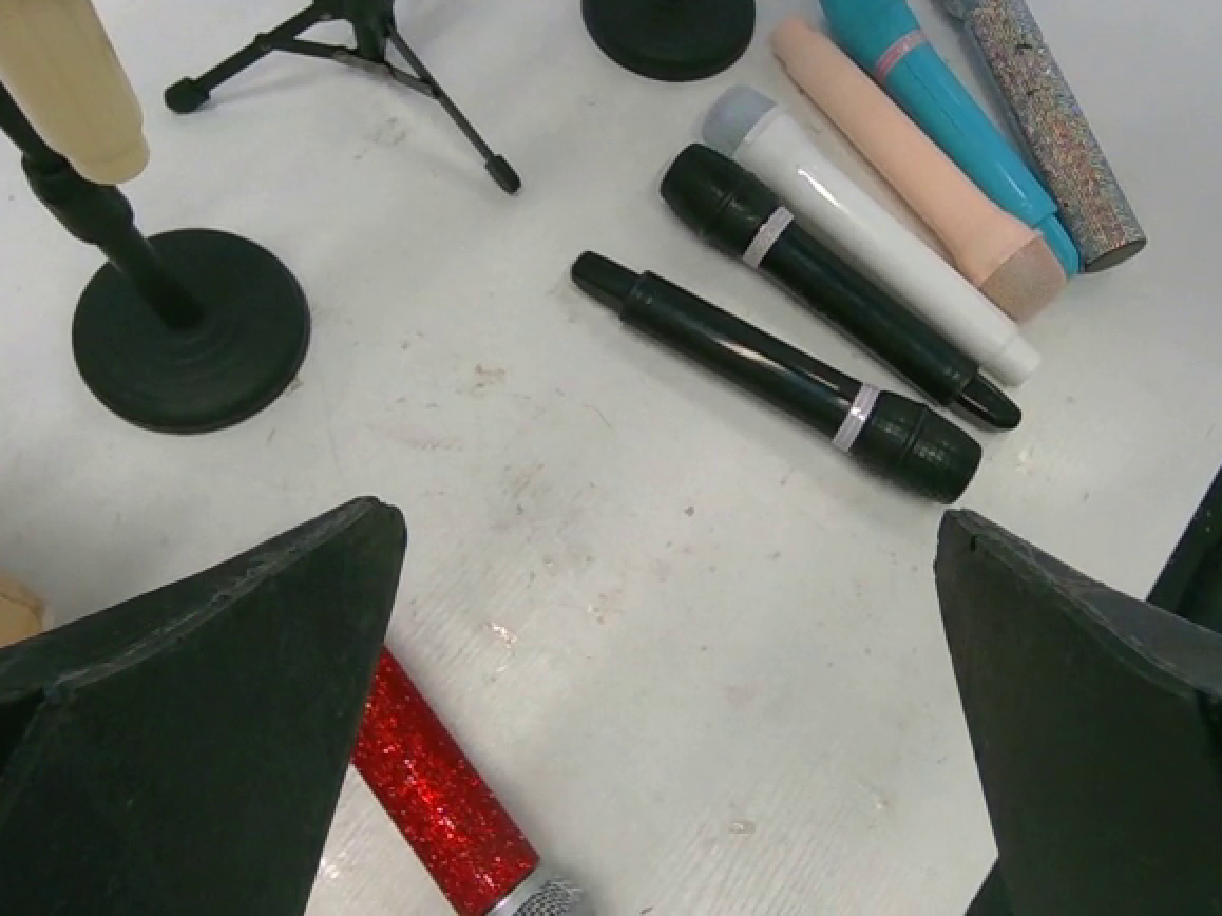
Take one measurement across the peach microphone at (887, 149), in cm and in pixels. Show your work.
Real size ≈ 23.2 cm
Opposite edges: (772, 44), (1050, 299)
Size in pixels = √((1050 − 772)² + (299 − 44)²) = 377 px
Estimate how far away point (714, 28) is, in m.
0.563
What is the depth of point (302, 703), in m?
0.113
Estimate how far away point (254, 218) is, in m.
0.492
